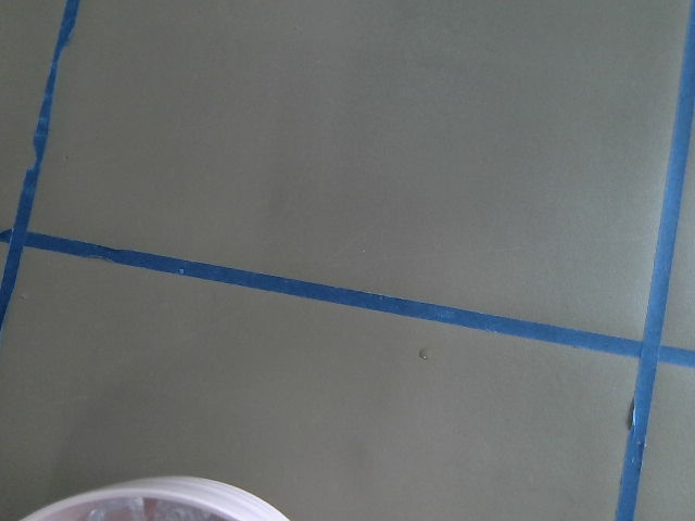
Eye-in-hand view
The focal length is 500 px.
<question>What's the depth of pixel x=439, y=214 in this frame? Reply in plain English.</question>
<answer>Looks like 31.0 cm.</answer>
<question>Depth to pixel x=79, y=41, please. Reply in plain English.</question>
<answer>33.5 cm from the camera.</answer>
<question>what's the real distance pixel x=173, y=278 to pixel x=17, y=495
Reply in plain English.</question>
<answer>Just about 16.8 cm.</answer>
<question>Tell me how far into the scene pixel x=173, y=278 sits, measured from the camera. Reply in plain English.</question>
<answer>Depth: 31.9 cm.</answer>
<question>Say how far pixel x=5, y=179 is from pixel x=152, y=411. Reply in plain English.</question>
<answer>Close to 18.2 cm.</answer>
